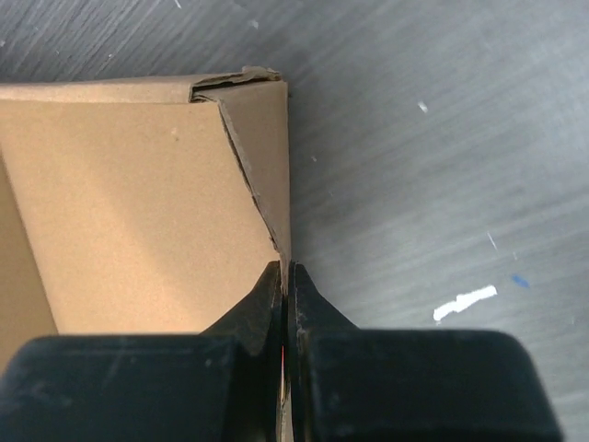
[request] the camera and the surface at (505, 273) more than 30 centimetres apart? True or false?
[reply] false
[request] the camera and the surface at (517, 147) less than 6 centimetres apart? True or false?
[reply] false
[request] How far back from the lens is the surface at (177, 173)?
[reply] Roughly 16.5 centimetres.
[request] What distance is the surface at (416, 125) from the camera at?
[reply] 13.7 centimetres.
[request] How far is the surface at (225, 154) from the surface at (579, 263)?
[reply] roughly 15.0 centimetres
